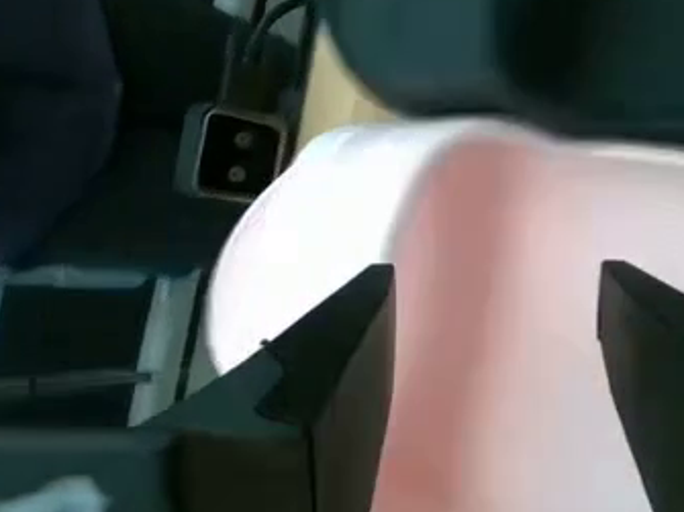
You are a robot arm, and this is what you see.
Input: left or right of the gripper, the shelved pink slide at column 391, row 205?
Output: left
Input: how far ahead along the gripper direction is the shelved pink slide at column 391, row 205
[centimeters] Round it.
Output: 3
